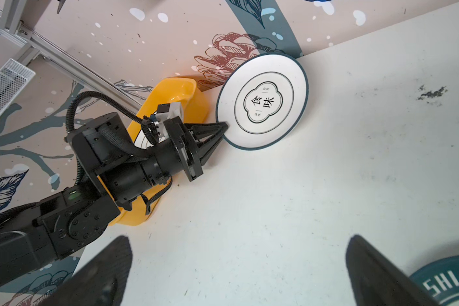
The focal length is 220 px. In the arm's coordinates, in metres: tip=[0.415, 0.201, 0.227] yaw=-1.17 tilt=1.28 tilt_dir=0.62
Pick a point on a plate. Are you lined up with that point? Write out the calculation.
Plate: pixel (264, 92)
Going straight down, the gripper lands at: (360, 294)
Offset right in the picture ≈ -0.060 m
Offset up in the picture ≈ 0.300 m
Picture right, in the arm's axes = (cos(yaw), sin(yaw)) = (cos(-1.17), sin(-1.17)) = (0.390, -0.921)
Picture up, in the arm's axes = (-sin(yaw), cos(yaw)) = (0.921, 0.390)
Move = offset right × picture right + offset up × picture up = -0.060 × (0.390, -0.921) + 0.300 × (0.921, 0.390) = (0.253, 0.172) m
Target = tip + move = (0.415, 0.201) + (0.253, 0.172) = (0.668, 0.373) m
Distance to move = √(0.253² + 0.172²) = 0.306 m
Lined up (within 0.02 m)? 0.306 ≥ 0.02, so no
